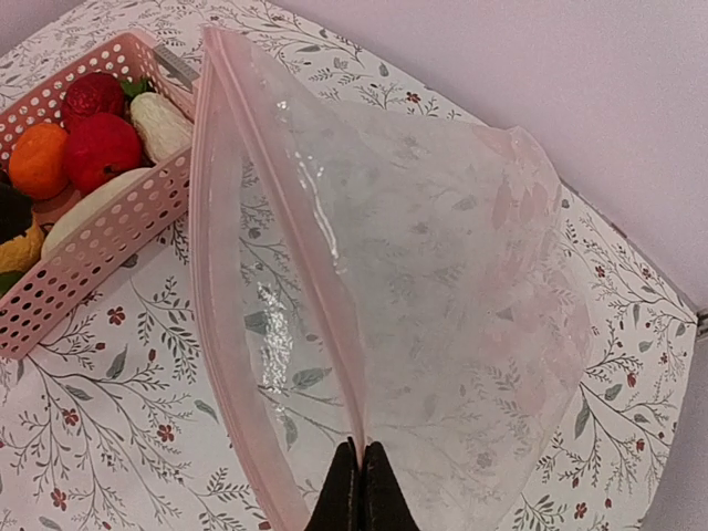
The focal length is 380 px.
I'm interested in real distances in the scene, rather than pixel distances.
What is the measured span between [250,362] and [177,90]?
0.257 metres

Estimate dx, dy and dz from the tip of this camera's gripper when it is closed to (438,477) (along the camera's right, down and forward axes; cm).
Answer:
(6.4, 11.6, 16.6)

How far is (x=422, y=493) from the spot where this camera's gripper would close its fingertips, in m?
0.210

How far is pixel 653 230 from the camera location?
37.9cm

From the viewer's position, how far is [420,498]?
0.251 meters

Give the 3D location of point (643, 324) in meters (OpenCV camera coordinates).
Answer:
(0.336, 0.072, 0.348)

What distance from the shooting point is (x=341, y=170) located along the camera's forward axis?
35.8 cm

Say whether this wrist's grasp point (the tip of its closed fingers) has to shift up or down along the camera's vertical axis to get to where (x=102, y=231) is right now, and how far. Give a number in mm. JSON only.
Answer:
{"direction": "up", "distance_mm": 75}

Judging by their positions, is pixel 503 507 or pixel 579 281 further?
pixel 579 281

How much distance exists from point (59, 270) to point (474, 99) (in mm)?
469

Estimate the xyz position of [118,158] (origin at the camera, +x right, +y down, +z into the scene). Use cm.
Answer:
(-20.0, -8.8, 26.7)

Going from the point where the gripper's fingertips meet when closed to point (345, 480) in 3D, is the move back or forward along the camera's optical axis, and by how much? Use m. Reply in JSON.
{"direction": "back", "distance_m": 0.021}

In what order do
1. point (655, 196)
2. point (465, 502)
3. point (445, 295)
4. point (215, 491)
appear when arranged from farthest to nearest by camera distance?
point (655, 196) → point (445, 295) → point (465, 502) → point (215, 491)

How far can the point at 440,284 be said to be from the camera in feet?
1.070

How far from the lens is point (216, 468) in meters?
0.237

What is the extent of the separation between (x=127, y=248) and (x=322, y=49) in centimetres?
34.2

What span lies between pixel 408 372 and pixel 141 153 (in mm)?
296

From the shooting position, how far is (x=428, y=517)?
245 mm

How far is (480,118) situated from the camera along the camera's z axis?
0.439 meters

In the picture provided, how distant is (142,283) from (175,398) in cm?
10.0

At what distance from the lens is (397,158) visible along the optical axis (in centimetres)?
37.5

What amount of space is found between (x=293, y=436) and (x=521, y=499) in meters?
0.202

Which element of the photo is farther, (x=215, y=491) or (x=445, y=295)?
(x=445, y=295)

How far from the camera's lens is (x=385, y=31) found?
423mm

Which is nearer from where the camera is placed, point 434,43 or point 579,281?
point 579,281

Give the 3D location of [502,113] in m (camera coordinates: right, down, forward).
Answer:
(0.180, -0.183, 0.414)

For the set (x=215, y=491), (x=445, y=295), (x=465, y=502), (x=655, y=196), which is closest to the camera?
(x=215, y=491)
